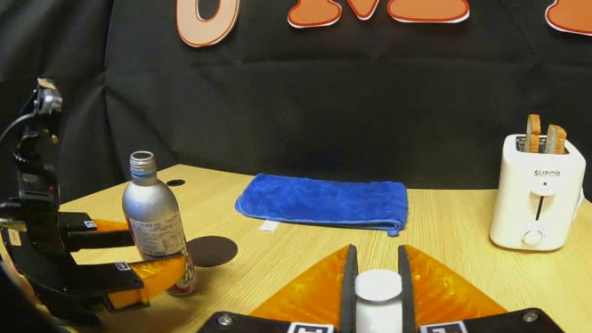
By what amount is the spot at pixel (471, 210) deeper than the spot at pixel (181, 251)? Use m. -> 0.175
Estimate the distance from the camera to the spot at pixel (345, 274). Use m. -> 0.123
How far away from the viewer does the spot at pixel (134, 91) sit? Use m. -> 0.915
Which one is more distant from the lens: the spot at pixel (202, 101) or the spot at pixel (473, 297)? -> spot at pixel (202, 101)
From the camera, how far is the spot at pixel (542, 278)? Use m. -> 0.237
